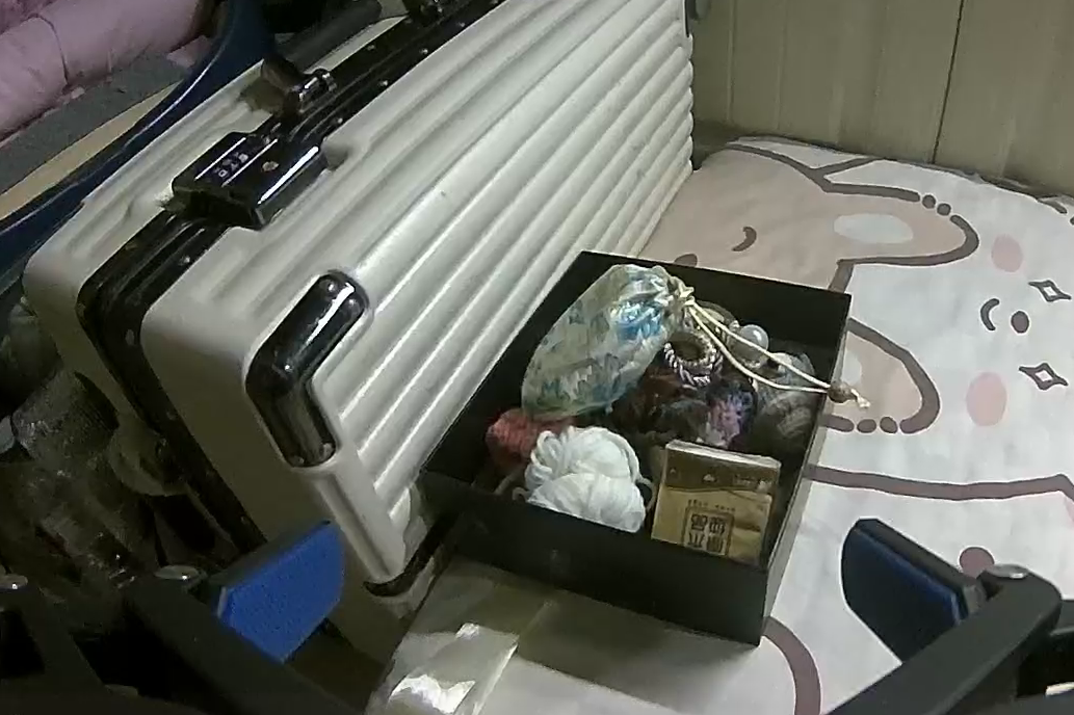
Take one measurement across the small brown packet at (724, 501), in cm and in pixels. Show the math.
True size ~ 5.4 cm
Opposite edges: (657, 486), (769, 512)
Size in pixels = sqrt((769 - 657)**2 + (512 - 486)**2) = 115 px
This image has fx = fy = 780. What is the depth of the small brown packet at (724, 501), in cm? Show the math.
Depth = focal length * true size / size in pixels = 780 * 5.4 / 115 = 36.6 cm
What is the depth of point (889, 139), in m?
0.668
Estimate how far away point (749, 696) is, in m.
0.331
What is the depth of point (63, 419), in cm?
41.5
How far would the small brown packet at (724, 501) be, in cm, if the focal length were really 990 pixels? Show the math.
Depth = focal length * true size / size in pixels = 990 * 5.4 / 115 = 46.5 cm
